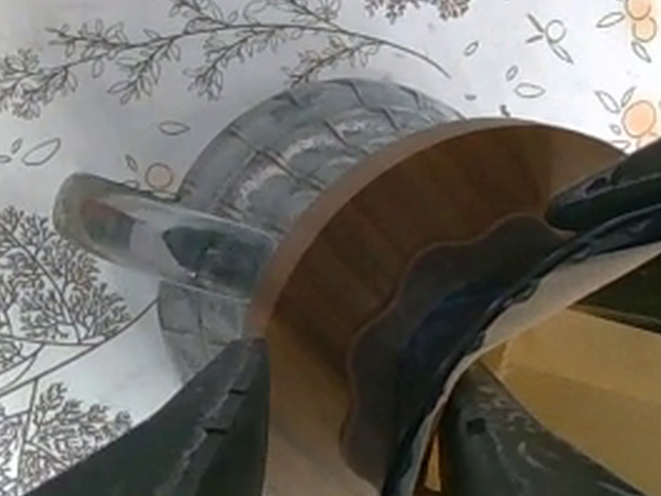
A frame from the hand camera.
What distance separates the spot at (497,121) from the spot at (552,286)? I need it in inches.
Estimated: 2.2 inches.

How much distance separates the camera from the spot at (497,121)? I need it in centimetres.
17.9 centimetres, roughly.

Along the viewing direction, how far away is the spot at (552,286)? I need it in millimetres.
131 millimetres, roughly.

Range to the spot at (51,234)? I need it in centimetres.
Its depth is about 26.9 centimetres.

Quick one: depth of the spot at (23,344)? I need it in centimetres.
Looks like 27.0 centimetres.

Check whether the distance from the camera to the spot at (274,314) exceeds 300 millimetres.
no

